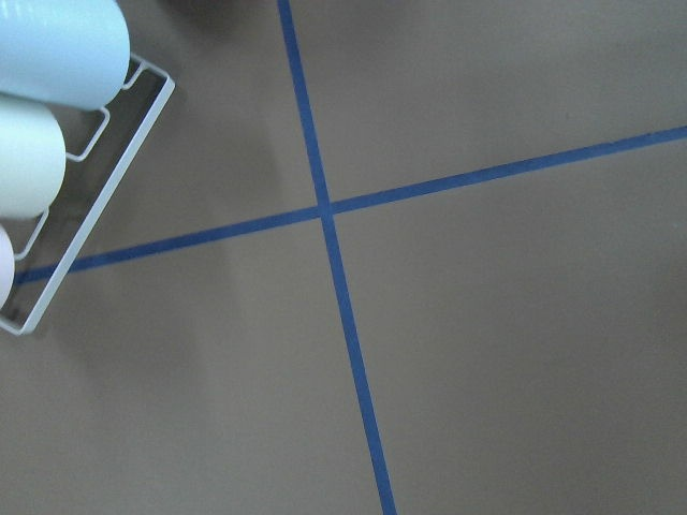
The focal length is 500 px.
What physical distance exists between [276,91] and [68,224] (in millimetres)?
193

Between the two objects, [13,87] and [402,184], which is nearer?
[13,87]

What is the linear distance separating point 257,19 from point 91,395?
12.68 inches

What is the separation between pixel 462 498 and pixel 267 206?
0.265 meters

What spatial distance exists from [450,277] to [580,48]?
0.212 meters

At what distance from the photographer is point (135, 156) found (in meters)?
0.394

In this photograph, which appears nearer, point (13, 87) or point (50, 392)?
point (13, 87)

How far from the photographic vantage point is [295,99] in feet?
1.304

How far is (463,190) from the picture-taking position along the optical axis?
391mm

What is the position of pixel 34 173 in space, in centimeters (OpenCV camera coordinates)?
(-18.0, -5.1, 29.0)

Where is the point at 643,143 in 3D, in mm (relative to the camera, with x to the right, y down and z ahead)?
(236, -93, 393)

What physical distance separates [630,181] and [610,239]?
0.049 meters

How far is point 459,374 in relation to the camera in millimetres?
379

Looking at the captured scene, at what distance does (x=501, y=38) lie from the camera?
0.400 m

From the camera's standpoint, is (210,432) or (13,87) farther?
(210,432)

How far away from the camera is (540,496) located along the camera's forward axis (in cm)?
37.1

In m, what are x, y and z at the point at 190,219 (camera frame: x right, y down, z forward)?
(-0.120, -0.032, 0.390)

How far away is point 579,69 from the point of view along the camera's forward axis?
39.8cm

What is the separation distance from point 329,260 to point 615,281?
8.72 inches

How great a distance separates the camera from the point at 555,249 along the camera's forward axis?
38.6 centimetres

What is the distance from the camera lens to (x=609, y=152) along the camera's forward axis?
39.2 cm
